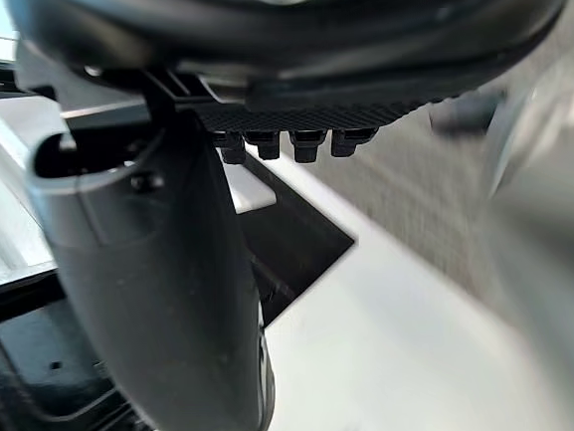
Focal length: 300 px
Let me know the depth of pixel column 0, row 254. (in cm) Round it. Digits only. 25
Distance of pixel column 113, row 338 from the lens? (in cm) Round it. Digits only. 5
Tell me by how much pixel column 320, row 222 is farther from the camera than pixel column 27, row 323. (in cm) Round it. Digits only. 33
Is pixel column 381, row 59 more than 2 cm from where the picture was taken? Answer yes or no. yes
